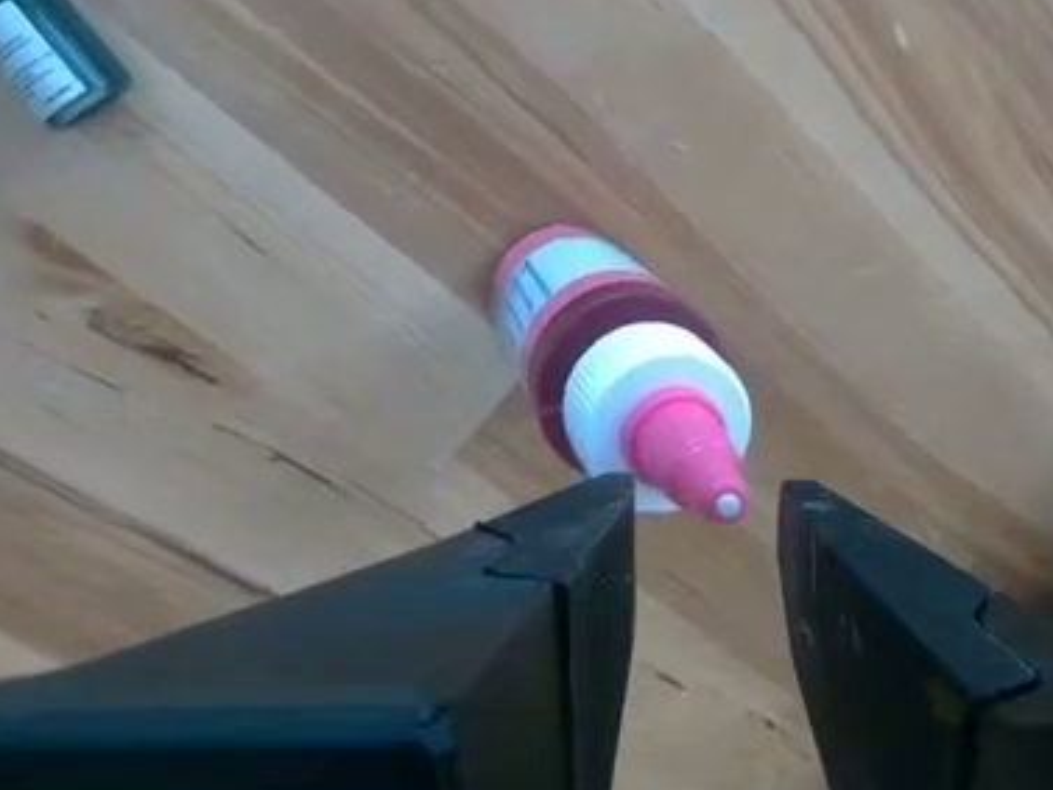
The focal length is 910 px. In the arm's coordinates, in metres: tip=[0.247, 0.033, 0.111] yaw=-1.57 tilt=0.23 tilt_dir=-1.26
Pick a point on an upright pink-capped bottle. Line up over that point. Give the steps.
Upright pink-capped bottle: pixel (615, 372)
Going straight down, the gripper lands at: (697, 477)
Gap right in the picture ≈ -0.007 m
Gap up in the picture ≈ 0.008 m
Picture right, in the arm's axes = (cos(yaw), sin(yaw)) = (cos(-1.57), sin(-1.57)) = (0.001, -1.000)
Picture up, in the arm's axes = (-sin(yaw), cos(yaw)) = (1.000, 0.001)
Move = gap right · picture right + gap up · picture up = -0.007 · (0.001, -1.000) + 0.008 · (1.000, 0.001) = (0.008, 0.007) m
New position = tip + move = (0.247, 0.033) + (0.008, 0.007) = (0.255, 0.040) m
Distance to move = √(0.008² + 0.007²) = 0.011 m
Already lined up (within 0.02 m)? 0.011 < 0.02, so yes
